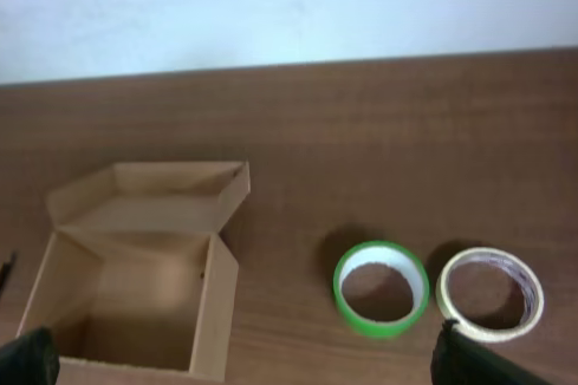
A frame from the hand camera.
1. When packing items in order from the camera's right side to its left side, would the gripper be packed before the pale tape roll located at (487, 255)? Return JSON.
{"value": "no"}
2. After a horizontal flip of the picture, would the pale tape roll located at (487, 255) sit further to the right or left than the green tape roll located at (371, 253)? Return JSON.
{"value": "left"}
